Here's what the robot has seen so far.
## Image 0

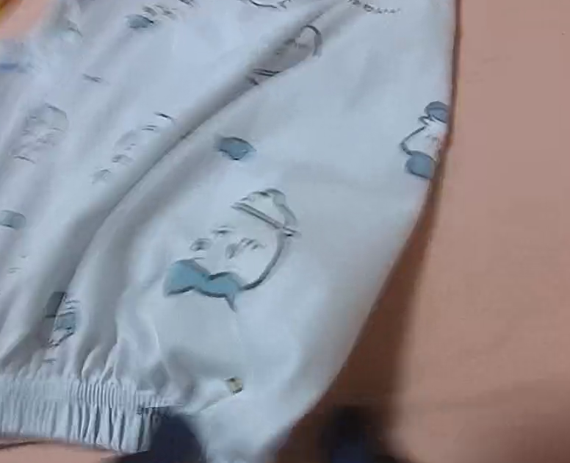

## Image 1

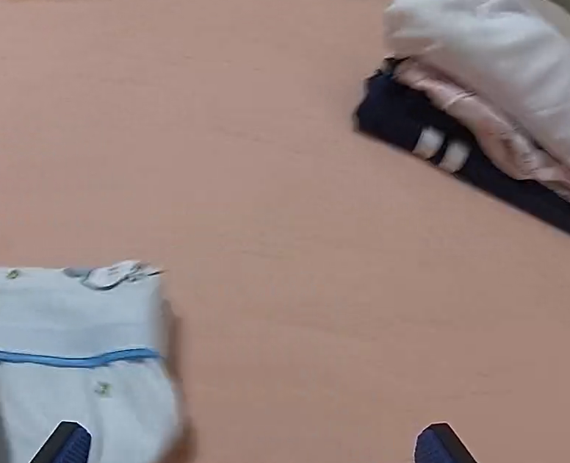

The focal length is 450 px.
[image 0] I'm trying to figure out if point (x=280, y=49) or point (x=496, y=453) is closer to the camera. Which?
point (x=496, y=453)

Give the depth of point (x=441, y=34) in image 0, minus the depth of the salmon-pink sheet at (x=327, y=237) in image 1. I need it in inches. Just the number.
-2.6

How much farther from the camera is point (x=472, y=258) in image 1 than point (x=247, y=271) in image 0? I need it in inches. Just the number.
4.5

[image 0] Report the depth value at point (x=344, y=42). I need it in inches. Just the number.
6.0

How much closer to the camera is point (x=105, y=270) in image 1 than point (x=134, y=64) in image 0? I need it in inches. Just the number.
1.9

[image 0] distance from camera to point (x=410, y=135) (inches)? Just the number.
5.1

